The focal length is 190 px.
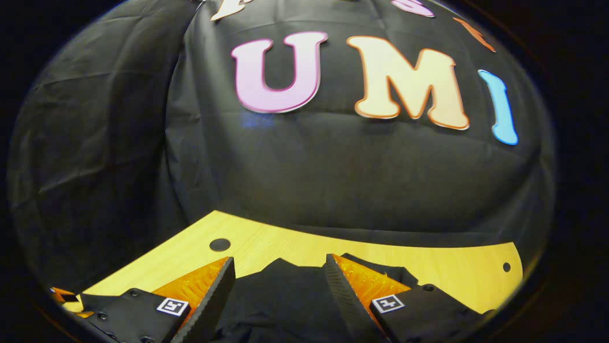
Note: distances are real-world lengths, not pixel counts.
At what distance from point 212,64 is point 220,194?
1.762 feet

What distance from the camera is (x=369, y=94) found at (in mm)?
437

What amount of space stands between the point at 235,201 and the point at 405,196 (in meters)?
0.539

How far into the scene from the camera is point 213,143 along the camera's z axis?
575 mm

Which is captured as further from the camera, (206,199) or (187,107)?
(206,199)

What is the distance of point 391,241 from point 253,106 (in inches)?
24.15

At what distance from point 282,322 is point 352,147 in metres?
0.456

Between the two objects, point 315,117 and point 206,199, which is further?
point 206,199

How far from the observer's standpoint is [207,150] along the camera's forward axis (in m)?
0.587

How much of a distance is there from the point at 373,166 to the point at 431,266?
0.320 meters

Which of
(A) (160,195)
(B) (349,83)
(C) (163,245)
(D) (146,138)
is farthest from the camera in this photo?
(A) (160,195)

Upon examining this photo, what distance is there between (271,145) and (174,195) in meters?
0.501

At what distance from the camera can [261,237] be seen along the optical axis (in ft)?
1.370

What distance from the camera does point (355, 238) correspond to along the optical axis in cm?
51.9

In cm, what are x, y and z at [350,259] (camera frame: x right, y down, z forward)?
(9.9, 19.4, 33.6)

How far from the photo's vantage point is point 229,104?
0.527 meters

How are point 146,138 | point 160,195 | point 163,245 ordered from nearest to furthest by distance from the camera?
point 163,245 < point 146,138 < point 160,195

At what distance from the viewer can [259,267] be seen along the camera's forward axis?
30.8 centimetres

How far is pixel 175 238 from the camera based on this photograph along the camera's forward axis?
353 millimetres

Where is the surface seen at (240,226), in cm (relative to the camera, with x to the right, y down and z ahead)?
(-16.6, 16.0, 45.3)

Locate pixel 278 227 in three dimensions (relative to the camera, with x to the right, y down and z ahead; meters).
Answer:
(-0.066, 0.164, 0.468)

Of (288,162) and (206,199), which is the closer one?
(288,162)

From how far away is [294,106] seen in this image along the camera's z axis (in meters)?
0.490
